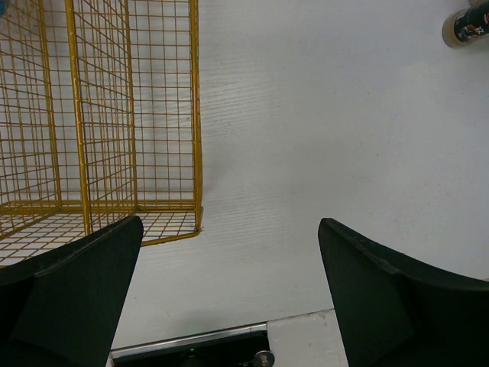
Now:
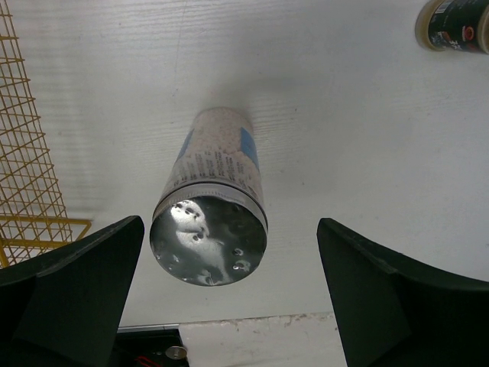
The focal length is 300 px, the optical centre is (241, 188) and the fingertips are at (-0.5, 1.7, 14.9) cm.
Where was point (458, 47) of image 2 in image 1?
[482, 30]
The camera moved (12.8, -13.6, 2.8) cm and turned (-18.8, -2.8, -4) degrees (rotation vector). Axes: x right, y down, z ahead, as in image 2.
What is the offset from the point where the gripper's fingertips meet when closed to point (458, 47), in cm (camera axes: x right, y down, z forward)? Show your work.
Match in image 1: (482, 30)
Lens distortion: small
Corrected for the turn = (482, 30) rotated by (18.8, 2.8, 4) degrees = (600, -116)
Disparity in y = -116 - 47 = -163 px
Pixels from centre = -116 - 188 = -304 px
Depth = (focal length × move down - pixels from centre × move ahead) / disparity = (300 × (-13.6) - (-304) × 2.8) / (-163) = (-4080 - (-851.2)) / (-163) = -3228.8 / (-163) = 19.8 cm
Right of the camera ≈ 14.6 cm
Down from the camera ≈ -9.5 cm
From the fingertips = (right, down, depth) - fingertips = (14.6, -9.5, 19.8) - (-0.5, 1.7, 14.9) = (15.1, -11.2, 4.9) cm
If I closed now, would that point be between the fingertips? no
